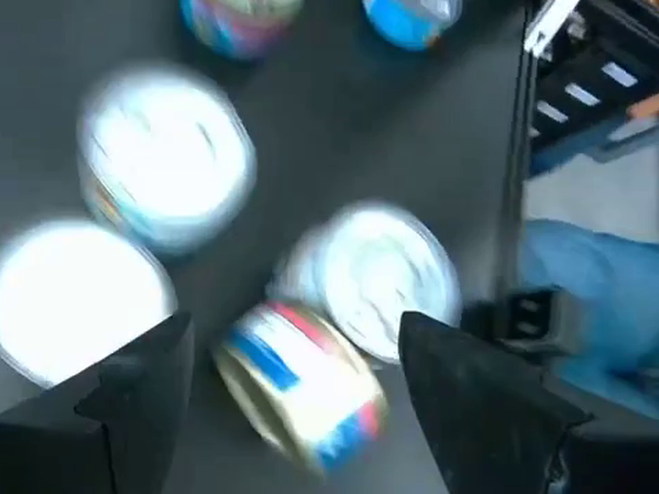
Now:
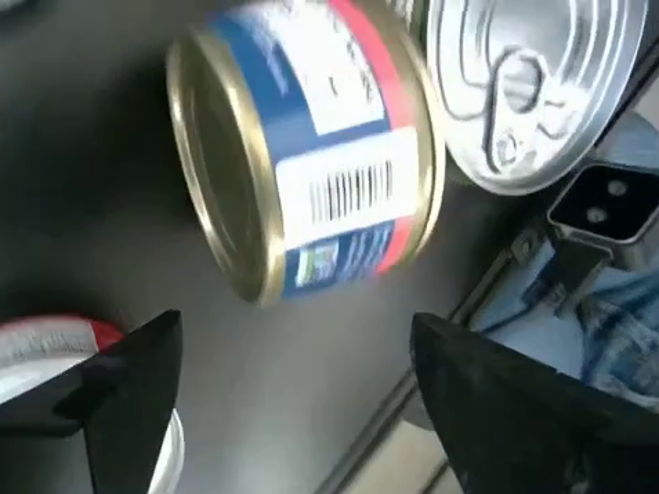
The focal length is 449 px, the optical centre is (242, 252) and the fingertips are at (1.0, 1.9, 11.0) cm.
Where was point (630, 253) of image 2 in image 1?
[561, 346]
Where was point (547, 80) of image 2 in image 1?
[407, 298]
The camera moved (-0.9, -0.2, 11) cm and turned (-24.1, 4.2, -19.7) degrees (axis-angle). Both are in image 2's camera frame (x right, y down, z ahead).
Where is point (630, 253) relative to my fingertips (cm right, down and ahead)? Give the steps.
Same point in image 1: (561, 346)
Lens distortion: small
With the camera's turn undone = (561, 346) rotated by (24.1, -4.2, 19.7) degrees = (487, 247)
Shift in x = 487 - 630 = -143 px
Pixels from centre = 487 - 242 = 245 px
Depth = (focal length * move right - pixels from centre * move ahead) / shift = (449 * (-0.9) - 245 * 11) / (-143) = (-404.1 - 2695) / (-143) = -3099.1 / (-143) = 21.7 cm
Right of the camera ≈ 19.0 cm
Down from the camera ≈ 0.1 cm
From the fingertips = (right, down, depth) - fingertips = (19.0, 0.1, 21.7) - (1.0, 1.9, 11.0) = (18.0, -1.8, 10.7) cm
Would closing now pinch that exact spot? no
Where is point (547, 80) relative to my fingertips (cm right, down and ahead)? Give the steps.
Same point in image 1: (407, 298)
Lens distortion: small
With the camera's turn undone = (407, 298) rotated by (24.1, -4.2, 19.7) degrees = (381, 158)
Shift in x = 381 - 547 = -166 px
Pixels from centre = 381 - 242 = 139 px
Depth = (focal length * move right - pixels from centre * move ahead) / shift = (449 * (-0.9) - 139 * 11) / (-166) = (-404.1 - 1529) / (-166) = -1933.1 / (-166) = 11.6 cm
Right of the camera = (x - centre x) * depth / focal length = (547 - 242) * 11.6 / 449 = 7.9 cm
Down from the camera = (y - centre y) * depth / focal length = (80 - 252) * 11.6 / 449 = -4.4 cm
From the fingertips = (right, down, depth) - fingertips = (7.9, -4.4, 11.6) - (1.0, 1.9, 11.0) = (6.9, -6.3, 0.6) cm
Would closing now pinch that exact spot? no
